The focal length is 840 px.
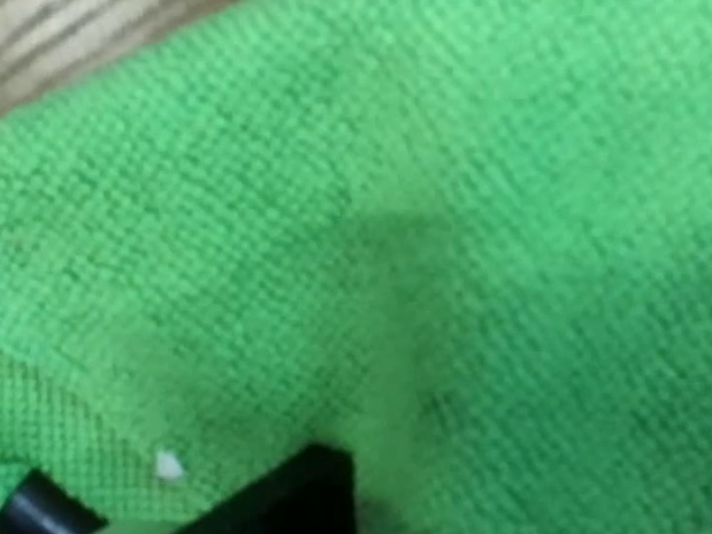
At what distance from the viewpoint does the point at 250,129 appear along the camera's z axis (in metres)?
0.123

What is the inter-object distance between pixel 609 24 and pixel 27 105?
9.0cm

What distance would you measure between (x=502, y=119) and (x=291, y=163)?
0.031 m

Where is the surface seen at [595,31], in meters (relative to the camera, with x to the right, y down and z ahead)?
(0.033, -0.032, 0.116)

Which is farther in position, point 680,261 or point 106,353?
point 106,353

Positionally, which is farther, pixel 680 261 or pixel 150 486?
pixel 150 486

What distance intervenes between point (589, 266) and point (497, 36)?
0.034 m

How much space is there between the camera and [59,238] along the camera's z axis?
128mm

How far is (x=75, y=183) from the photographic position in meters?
0.125

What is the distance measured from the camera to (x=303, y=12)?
0.396 feet

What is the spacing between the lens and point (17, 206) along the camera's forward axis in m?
0.127

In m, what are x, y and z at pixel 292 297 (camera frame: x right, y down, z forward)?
(-0.010, 0.005, 0.130)

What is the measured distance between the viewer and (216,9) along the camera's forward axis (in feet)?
0.437

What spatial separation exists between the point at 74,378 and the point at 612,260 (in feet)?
0.279

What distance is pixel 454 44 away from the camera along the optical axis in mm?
116

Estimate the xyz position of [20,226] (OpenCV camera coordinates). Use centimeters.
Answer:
(-5.0, -0.6, 12.8)

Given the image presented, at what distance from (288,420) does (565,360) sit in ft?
0.153

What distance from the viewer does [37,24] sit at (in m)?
0.135

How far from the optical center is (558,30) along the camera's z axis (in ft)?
0.380
